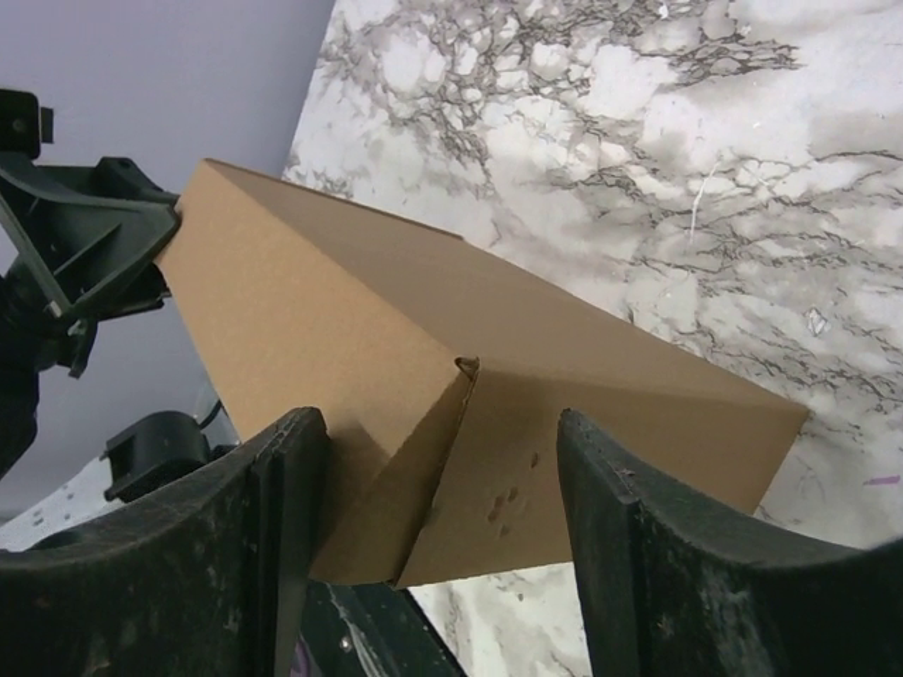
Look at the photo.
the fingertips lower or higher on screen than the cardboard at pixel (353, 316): lower
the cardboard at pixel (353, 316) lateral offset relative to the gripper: 2.3 centimeters to the left
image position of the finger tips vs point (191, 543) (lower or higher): higher
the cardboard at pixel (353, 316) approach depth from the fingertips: 2.6 centimeters
